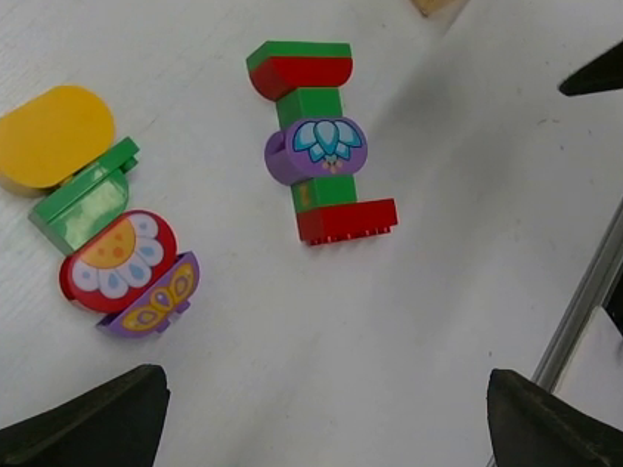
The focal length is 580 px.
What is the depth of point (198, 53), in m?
0.364
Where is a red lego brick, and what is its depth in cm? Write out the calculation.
Location: (341, 222)
Edges: (298, 229), (396, 214)
Apparent size = sqrt((396 - 298)^2 + (229 - 214)^2) = 99 px
True size ≈ 7.1 cm
Distance from the camera = focal length * true size / apparent size = 580 * 7.1 / 99 = 41.6 cm
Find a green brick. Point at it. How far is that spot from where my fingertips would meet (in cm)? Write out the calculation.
Where the fingertips would meet: at (323, 381), depth ≈ 14.9 cm
Green brick: at (315, 192), depth ≈ 37.9 cm
Forward = object depth - fingertip depth = 37.9 - 14.9 = 23.0 cm
Right of the fingertips ≈ -1.4 cm
Down from the fingertips ≈ -9.7 cm
Straight-line distance = sqrt(forward^2 + right^2 + down^2) = sqrt(23.0^2 + (-1.4)^2 + (-9.7)^2) = 25.0 cm
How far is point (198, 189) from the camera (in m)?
0.366
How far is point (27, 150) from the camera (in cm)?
28.5
